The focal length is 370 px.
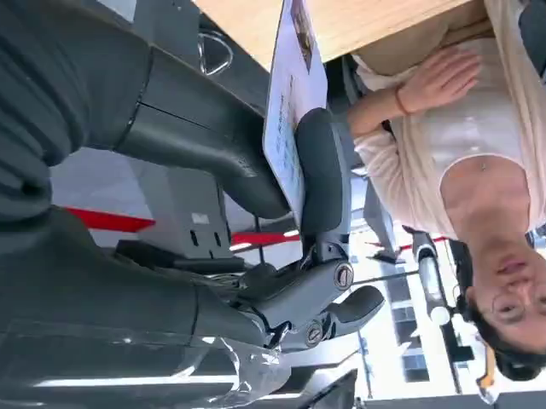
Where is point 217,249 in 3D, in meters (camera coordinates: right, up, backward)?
(-0.165, -0.135, -1.130)

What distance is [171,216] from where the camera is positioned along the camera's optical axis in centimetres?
106.0

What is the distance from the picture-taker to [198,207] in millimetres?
1149

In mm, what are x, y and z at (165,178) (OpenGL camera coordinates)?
(-304, 74, -1083)

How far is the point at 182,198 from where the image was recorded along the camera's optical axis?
1101 mm

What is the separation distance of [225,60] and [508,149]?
4.747 feet

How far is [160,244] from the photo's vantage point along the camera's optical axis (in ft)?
3.502

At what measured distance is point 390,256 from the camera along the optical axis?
3.545 metres

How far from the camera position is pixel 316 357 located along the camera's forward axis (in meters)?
5.372

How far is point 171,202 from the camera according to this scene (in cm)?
106.2

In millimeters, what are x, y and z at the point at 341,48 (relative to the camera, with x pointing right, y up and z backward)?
(114, 260, -604)

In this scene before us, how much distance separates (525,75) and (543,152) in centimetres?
14.7

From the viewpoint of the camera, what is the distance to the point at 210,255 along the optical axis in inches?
43.10

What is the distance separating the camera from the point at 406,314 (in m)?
5.399
